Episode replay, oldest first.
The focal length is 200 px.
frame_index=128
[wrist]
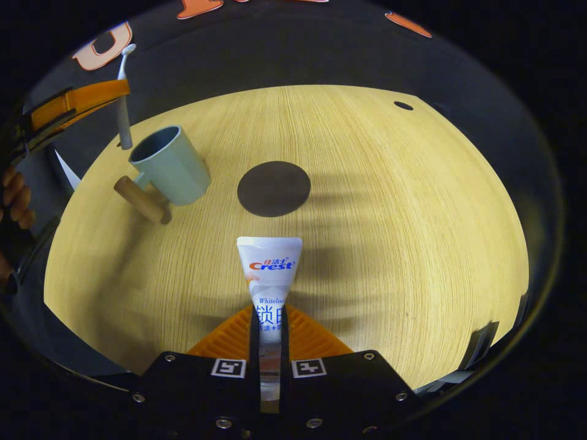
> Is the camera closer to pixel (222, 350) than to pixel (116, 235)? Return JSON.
{"result": true}
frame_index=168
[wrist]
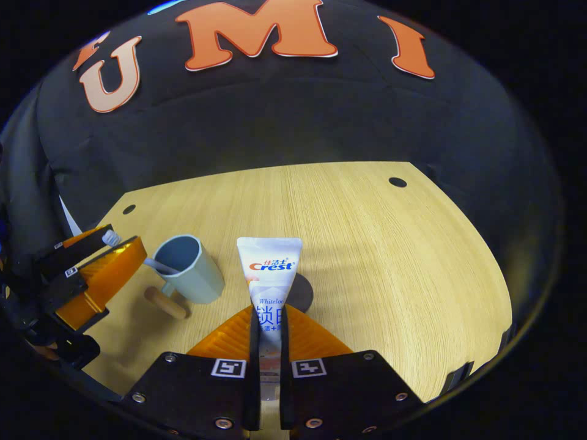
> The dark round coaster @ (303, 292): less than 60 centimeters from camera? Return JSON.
{"result": true}
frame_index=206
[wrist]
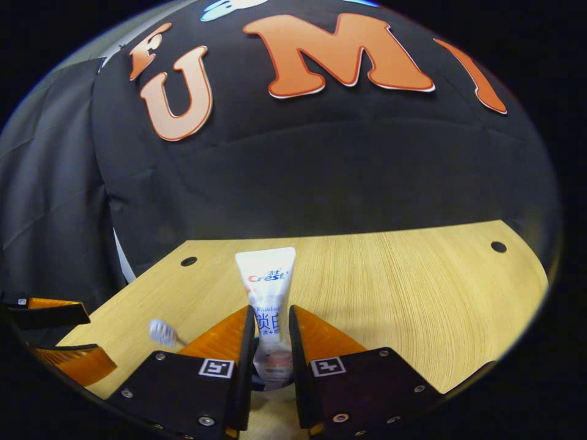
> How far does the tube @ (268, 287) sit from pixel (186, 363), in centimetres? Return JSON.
{"result_cm": 7.9}
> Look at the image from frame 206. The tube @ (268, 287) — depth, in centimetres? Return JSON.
{"result_cm": 12.6}
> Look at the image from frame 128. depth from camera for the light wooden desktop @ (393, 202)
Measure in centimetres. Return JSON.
{"result_cm": 21.9}
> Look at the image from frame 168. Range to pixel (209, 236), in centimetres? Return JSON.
{"result_cm": 36.2}
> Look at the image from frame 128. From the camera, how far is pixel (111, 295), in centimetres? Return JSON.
{"result_cm": 17.1}
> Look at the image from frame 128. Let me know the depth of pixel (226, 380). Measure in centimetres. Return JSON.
{"result_cm": 4.8}
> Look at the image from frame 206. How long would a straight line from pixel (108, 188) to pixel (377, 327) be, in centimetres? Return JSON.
{"result_cm": 98.7}
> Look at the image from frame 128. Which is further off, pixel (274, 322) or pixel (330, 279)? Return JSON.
{"result": "pixel (330, 279)"}
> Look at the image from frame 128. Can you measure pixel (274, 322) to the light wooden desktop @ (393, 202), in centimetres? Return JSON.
{"result_cm": 19.5}
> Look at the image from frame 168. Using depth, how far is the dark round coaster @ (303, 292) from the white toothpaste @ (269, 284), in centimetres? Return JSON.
{"result_cm": 14.8}
